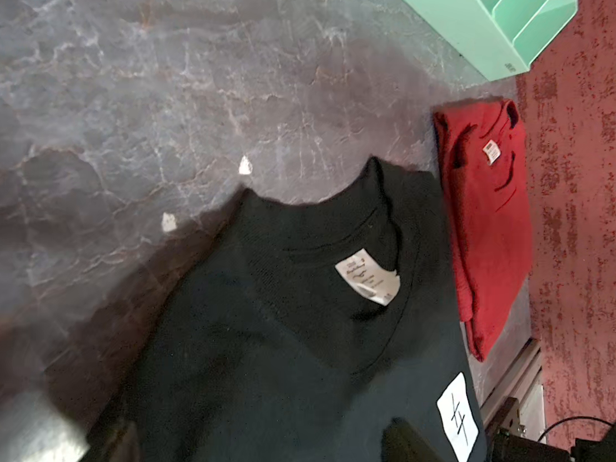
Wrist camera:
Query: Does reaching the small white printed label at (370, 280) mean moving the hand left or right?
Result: Should be right.
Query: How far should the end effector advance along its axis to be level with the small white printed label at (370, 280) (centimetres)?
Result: The small white printed label at (370, 280): 13.1cm.
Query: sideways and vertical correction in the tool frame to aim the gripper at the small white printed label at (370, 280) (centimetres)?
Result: You'd move 7.0cm right and 4.6cm down.
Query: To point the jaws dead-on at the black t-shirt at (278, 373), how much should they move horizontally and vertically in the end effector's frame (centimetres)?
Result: Move 0.9cm right and 4.7cm down.
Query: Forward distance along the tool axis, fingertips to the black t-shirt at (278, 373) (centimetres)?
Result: I'd say 6.3cm.
